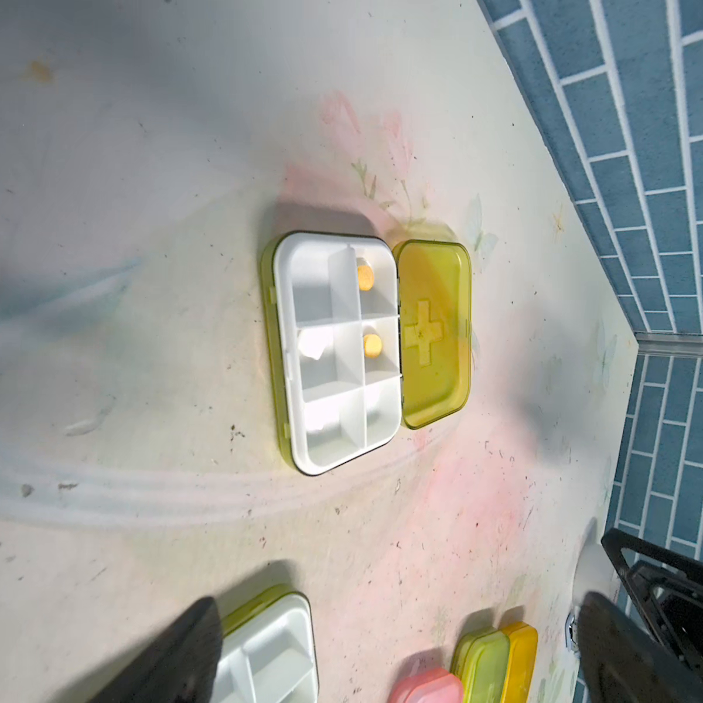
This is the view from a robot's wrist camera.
1. The yellow-green lid seen at column 447, row 337: how far in front of the fingers, along the direction the hand points? Use a full sentence.
The remaining forward travel before the fingers are even with the yellow-green lid seen at column 447, row 337 is 0.18 metres.
2. On which side, left or right, of the fingers is the yellow-green lid seen at column 447, row 337? Use a full sentence.
To reach the yellow-green lid seen at column 447, row 337, the hand has to go right.
